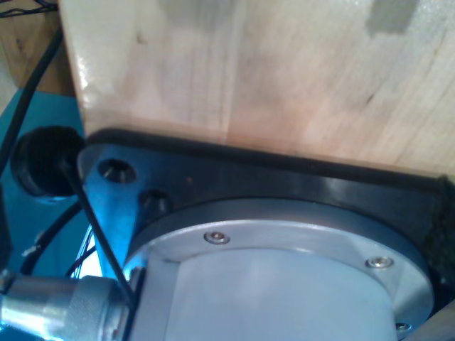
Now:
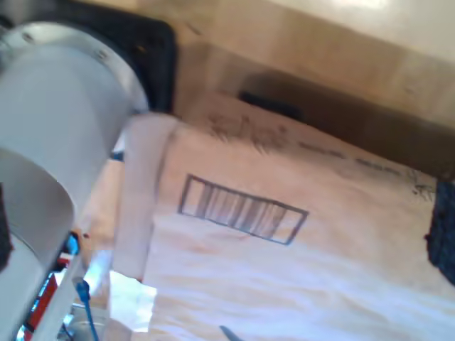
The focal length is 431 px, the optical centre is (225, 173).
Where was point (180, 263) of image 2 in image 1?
out of view
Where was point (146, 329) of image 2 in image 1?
out of view
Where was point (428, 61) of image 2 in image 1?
out of view
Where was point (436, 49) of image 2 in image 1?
out of view
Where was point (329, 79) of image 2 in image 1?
out of view
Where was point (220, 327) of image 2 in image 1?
out of view
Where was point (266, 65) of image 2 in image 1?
out of view
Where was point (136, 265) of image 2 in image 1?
out of view
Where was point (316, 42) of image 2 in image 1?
out of view
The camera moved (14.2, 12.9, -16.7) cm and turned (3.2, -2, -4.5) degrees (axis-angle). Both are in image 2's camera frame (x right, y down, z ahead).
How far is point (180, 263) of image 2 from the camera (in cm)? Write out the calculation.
In image 1: out of view, so can't triangulate
Depth ~ 39.2 cm
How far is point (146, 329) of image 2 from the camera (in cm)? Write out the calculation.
In image 1: out of view, so can't triangulate
Depth ~ 51.8 cm
